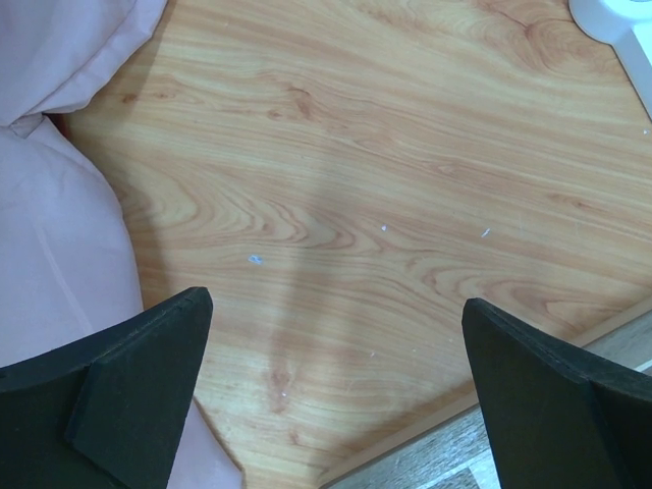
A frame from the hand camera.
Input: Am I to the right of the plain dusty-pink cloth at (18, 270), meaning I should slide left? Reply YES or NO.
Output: YES
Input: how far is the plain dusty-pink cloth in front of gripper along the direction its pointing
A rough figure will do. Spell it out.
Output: Five centimetres
